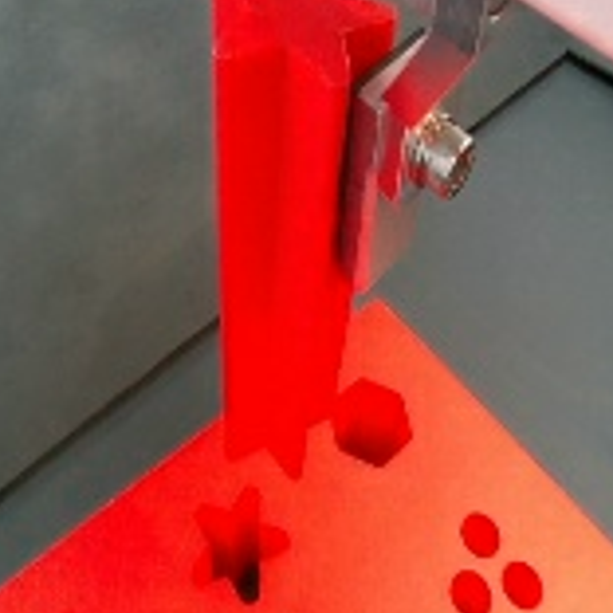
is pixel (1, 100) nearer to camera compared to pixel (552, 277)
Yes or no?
Yes
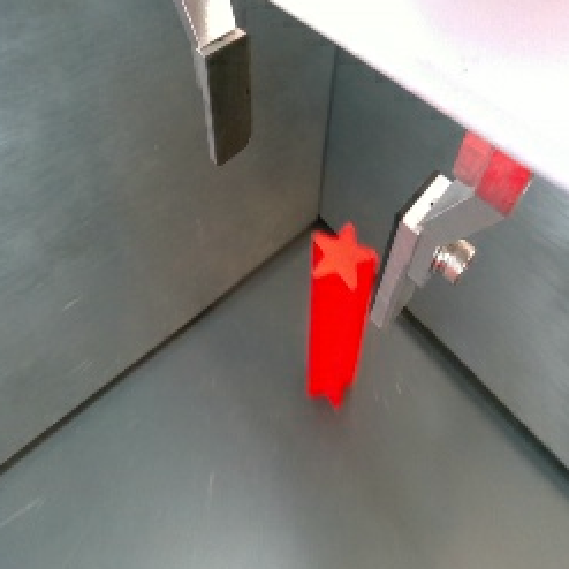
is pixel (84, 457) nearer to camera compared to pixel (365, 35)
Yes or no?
No
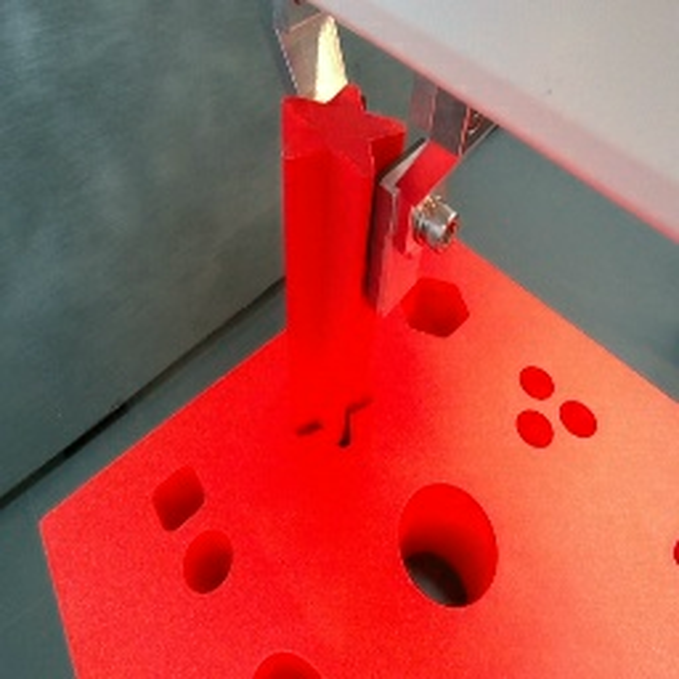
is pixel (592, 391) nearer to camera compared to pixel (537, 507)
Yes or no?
No
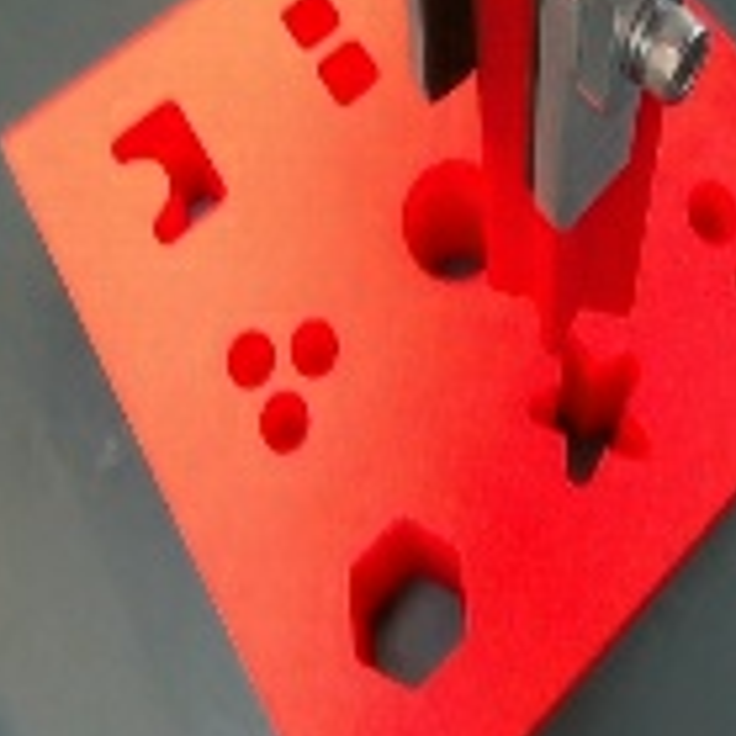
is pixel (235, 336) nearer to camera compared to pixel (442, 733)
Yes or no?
No
